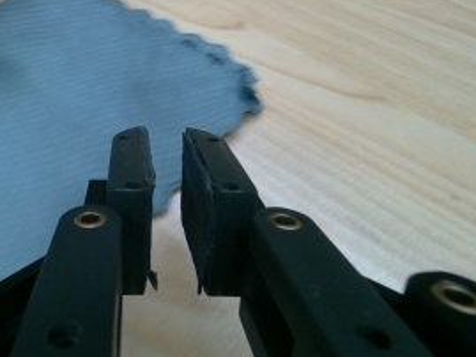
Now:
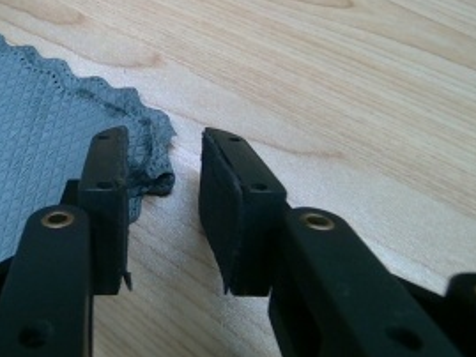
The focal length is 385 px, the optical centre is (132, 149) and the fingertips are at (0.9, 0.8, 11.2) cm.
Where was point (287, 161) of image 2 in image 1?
[339, 100]
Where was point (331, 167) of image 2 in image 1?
[375, 106]
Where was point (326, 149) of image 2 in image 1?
[371, 94]
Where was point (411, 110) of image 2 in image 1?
[443, 72]
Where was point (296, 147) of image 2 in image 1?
[347, 91]
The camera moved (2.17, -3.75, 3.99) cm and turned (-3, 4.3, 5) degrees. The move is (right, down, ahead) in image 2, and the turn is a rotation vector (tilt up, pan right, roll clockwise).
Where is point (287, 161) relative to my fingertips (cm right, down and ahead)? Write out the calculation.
Same point in image 1: (339, 100)
Lens distortion: small
Corrected for the turn = (339, 100) rotated by (3, -4.3, -5) degrees = (299, 65)
Disparity in y = 65 − 161 = -96 px
Pixels from centre = 65 − 149 = -84 px
Depth = (focal length × move down − pixels from centre × move ahead) ÷ disparity = (385 × (-3.75) − (-84) × 3.99) ÷ (-96) = (-1443.75 − (-335.16)) ÷ (-96) = -1108.59 ÷ (-96) = 11.5 cm
Right of the camera = (x − centre x) × depth ÷ focal length = (287 − 132) × 11.5 ÷ 385 = 4.6 cm
Down from the camera = (y − centre y) × depth ÷ focal length = (161 − 149) × 11.5 ÷ 385 = 0.4 cm
From the fingertips = (right, down, depth) − fingertips = (4.6, 0.4, 11.5) − (0.9, 0.8, 11.2) = (3.7, -0.4, 0.3) cm
Would closing now pinch that exact spot? maybe
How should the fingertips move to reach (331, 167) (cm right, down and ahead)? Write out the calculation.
Same point in image 1: (375, 106)
Lens distortion: small
Corrected for the turn = (375, 106) rotated by (3, -4.3, -5) degrees = (333, 69)
Disparity in y = 69 − 167 = -98 px
Pixels from centre = 69 − 149 = -80 px
Depth = (focal length × move down − pixels from centre × move ahead) ÷ disparity = (385 × (-3.75) − (-80) × 3.99) ÷ (-98) = (-1443.75 − (-319.2)) ÷ (-98) = -1124.55 ÷ (-98) = 11.5 cm
Right of the camera = (x − centre x) × depth ÷ focal length = (331 − 132) × 11.5 ÷ 385 = 5.9 cm
Down from the camera = (y − centre y) × depth ÷ focal length = (167 − 149) × 11.5 ÷ 385 = 0.5 cm
From the fingertips = (right, down, depth) − fingertips = (5.9, 0.5, 11.5) − (0.9, 0.8, 11.2) = (5.0, -0.3, 0.3) cm
Would closing now pinch that exact spot? no
